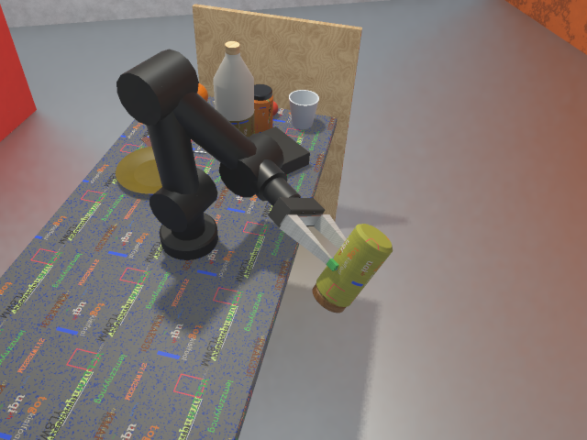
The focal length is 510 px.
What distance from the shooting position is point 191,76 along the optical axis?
84.0 cm

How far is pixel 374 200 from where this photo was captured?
233.0cm

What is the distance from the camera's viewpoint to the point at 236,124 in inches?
44.73

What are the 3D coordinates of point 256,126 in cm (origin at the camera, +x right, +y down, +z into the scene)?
(-9.7, -24.5, 133.6)

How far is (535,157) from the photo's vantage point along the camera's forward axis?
262.9 centimetres

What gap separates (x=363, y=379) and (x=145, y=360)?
98.6 centimetres

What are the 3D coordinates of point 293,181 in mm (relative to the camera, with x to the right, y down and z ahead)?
(-1, -94, 1234)

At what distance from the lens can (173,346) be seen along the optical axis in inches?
35.17

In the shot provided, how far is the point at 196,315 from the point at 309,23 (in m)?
1.058

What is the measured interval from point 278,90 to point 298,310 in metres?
0.789

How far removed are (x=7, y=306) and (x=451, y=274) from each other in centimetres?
158.4

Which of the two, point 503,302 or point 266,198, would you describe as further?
point 503,302

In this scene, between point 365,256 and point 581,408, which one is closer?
point 365,256

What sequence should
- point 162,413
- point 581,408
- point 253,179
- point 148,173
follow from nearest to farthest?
point 162,413 < point 253,179 < point 148,173 < point 581,408

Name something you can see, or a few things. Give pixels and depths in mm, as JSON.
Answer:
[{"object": "cup", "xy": [303, 113], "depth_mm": 1350}, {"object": "jar", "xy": [352, 268], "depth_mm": 833}]

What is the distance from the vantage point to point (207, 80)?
182.8cm

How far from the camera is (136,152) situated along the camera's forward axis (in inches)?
49.70

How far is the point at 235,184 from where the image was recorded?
0.992 metres
